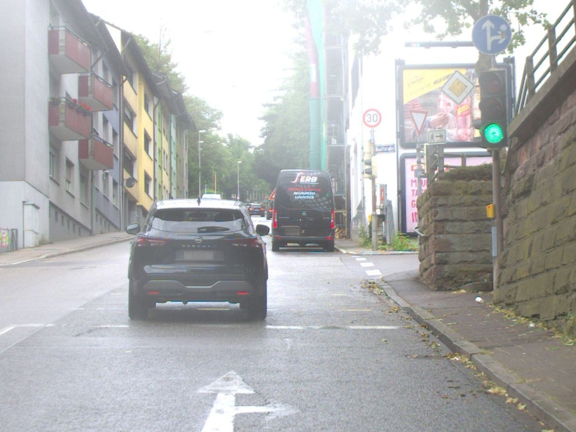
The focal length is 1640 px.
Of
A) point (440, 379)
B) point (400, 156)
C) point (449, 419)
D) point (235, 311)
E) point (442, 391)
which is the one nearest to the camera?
point (449, 419)

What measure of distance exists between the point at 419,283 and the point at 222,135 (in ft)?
31.9

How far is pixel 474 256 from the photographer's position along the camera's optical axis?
28.1 metres

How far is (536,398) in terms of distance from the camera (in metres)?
12.8

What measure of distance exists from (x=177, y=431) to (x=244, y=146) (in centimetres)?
987

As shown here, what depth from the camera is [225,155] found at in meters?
20.7

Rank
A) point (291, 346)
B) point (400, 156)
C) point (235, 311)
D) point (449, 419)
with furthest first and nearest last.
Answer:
point (400, 156)
point (235, 311)
point (291, 346)
point (449, 419)

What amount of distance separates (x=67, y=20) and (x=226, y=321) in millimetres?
48247

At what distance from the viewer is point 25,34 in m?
58.1

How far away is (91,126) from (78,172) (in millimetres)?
3504

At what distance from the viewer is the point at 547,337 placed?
57.8 feet

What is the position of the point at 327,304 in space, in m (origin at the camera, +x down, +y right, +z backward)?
(1.33, 0.60, -24.80)

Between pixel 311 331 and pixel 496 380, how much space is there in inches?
221

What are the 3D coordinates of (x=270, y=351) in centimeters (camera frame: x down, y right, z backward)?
(140, -18, -1710)

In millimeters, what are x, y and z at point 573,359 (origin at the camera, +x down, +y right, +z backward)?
(1323, 2653, -15274)

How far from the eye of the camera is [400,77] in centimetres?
5659

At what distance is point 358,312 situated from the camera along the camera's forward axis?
76.0 feet

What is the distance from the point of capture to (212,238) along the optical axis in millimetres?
20565

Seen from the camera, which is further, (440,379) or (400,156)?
(400,156)

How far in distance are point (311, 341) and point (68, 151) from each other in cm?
4968

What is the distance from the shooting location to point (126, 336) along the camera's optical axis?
728 inches

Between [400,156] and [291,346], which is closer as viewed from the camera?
[291,346]
